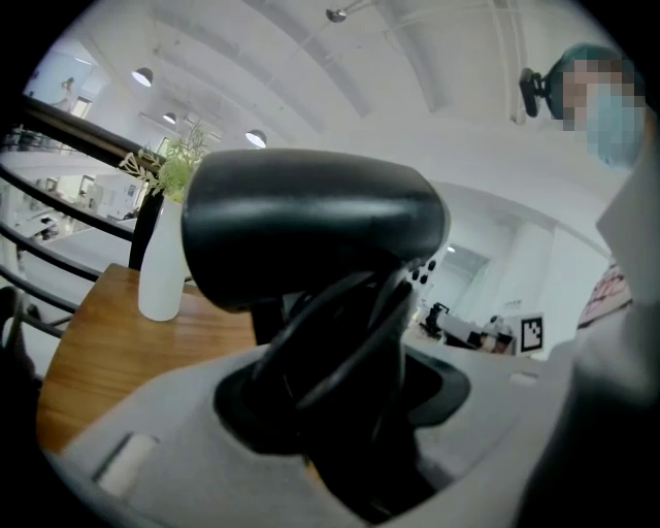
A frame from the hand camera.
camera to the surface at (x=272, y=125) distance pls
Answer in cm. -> Roughly 315.8 cm from the viewpoint.
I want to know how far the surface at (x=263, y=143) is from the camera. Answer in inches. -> Estimated at 105.0 in.
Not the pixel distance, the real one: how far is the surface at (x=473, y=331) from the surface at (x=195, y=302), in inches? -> 22.8 in or so.
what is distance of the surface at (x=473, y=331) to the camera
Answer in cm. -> Roughly 16.4 cm.
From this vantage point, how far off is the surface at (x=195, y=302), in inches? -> 12.4 in from the camera.
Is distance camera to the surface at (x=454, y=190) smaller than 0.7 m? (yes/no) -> No.
